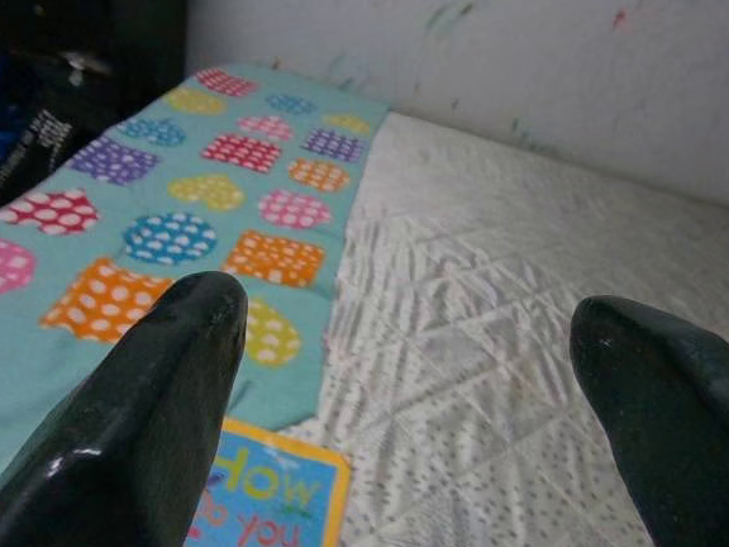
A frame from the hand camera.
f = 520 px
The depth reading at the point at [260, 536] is 41.9 centimetres.
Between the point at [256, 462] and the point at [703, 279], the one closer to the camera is the point at [256, 462].
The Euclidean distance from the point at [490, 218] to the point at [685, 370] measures 100.3 centimetres.
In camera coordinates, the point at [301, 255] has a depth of 77.5 centimetres.
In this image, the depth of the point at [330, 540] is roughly 43.2 centimetres.
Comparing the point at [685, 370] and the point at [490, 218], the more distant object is the point at [490, 218].
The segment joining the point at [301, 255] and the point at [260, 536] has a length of 43.0 centimetres.
